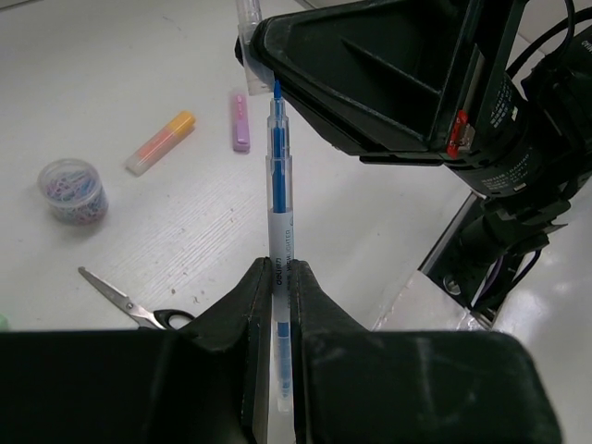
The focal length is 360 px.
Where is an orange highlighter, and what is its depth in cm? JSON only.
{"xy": [162, 141], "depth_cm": 47.8}
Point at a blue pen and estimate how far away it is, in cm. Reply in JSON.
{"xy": [277, 176], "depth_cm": 12.9}
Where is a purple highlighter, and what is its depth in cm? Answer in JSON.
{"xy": [240, 122], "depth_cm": 53.0}
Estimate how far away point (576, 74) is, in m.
0.19
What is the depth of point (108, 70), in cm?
52.7
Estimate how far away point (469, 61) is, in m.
0.15
